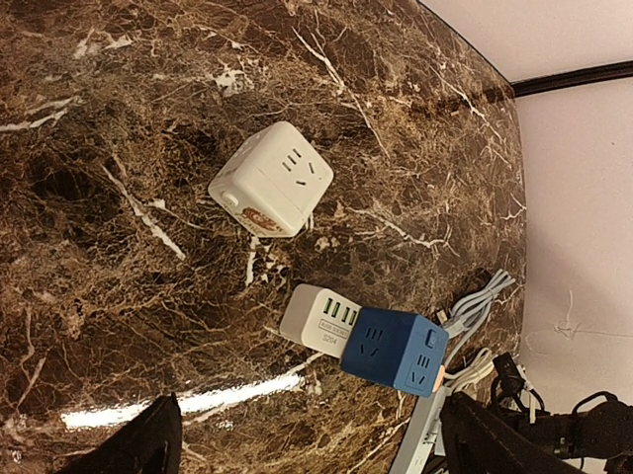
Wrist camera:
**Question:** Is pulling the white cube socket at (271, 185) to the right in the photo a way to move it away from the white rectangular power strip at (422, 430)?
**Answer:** No.

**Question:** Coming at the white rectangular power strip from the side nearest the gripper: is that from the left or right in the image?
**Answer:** Left.

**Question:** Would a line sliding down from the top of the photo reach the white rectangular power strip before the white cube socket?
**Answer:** No.

